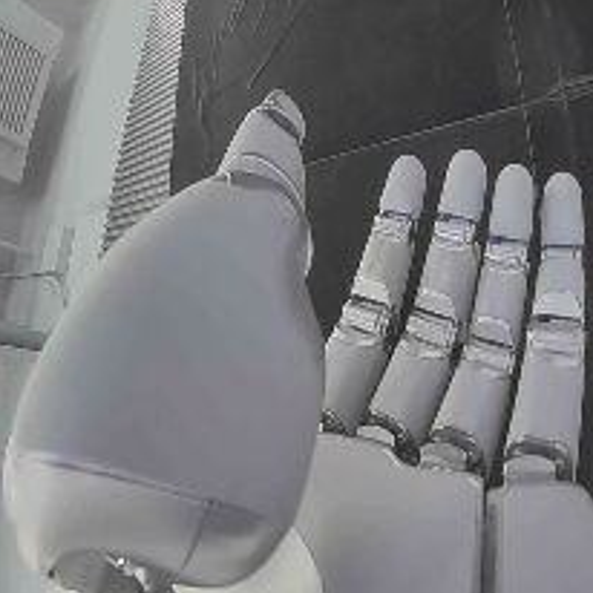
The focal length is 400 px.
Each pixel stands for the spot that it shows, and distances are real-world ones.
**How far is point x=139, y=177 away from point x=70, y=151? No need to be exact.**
3ft.

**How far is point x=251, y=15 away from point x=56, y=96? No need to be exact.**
5ft.

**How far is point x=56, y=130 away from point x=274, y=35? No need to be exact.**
6ft.

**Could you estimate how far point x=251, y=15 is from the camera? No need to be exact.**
3ft.

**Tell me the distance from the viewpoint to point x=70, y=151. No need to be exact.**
6ft.

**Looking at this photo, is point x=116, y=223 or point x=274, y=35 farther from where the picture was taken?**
Point x=116, y=223.

